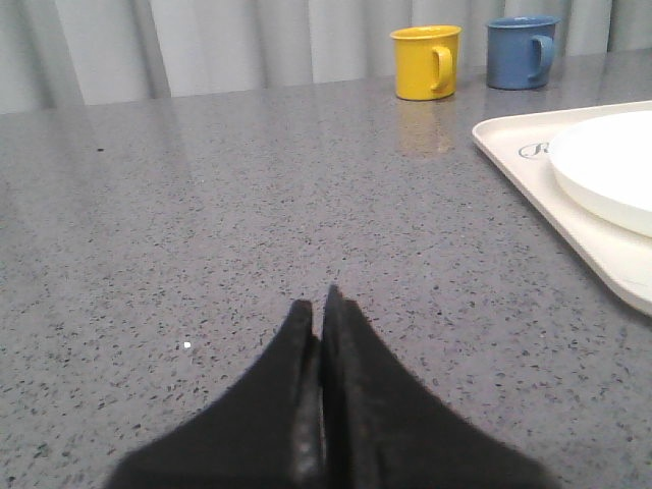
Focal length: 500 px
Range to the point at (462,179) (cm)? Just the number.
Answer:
35.8
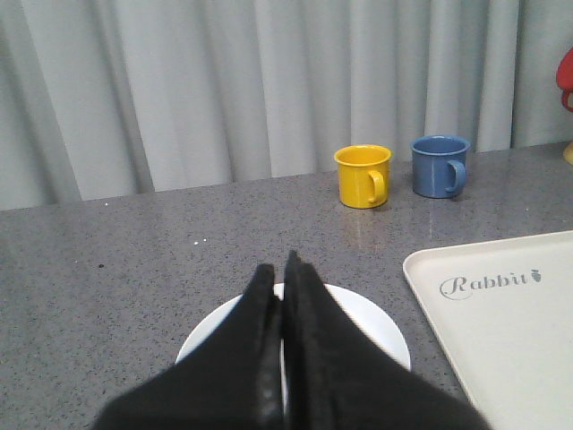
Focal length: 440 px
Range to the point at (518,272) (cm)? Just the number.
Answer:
43.7
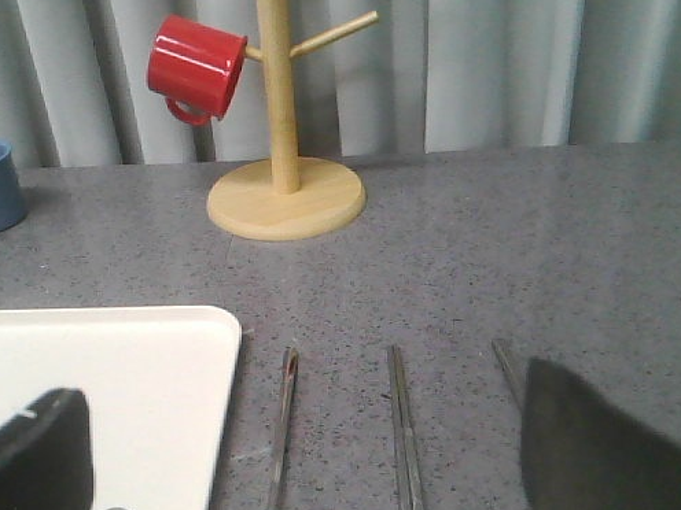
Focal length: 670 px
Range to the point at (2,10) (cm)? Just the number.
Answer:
66.0
